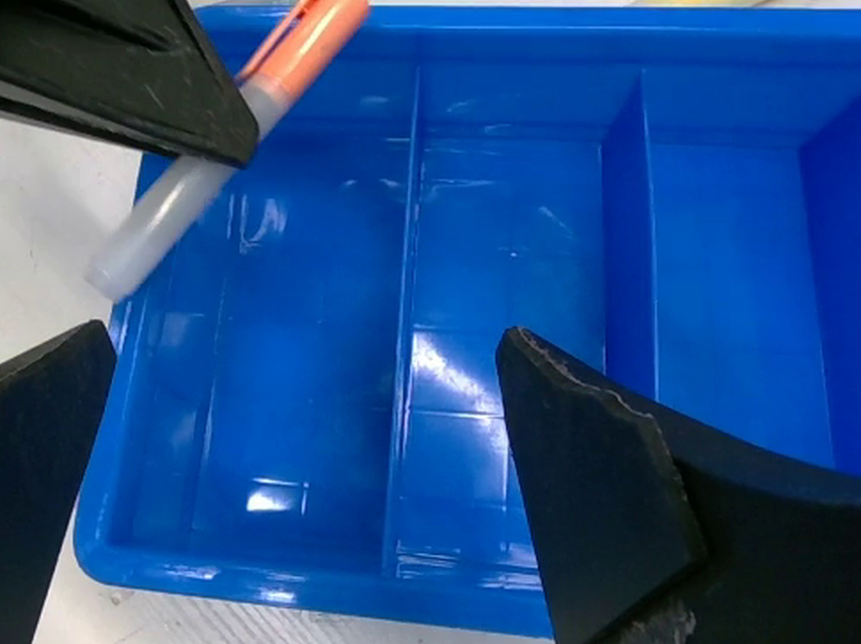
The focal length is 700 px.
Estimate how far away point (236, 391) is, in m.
0.294
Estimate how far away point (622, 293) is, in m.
0.264
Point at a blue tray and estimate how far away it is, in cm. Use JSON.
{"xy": [283, 433], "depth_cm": 28.6}
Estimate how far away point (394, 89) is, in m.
0.280
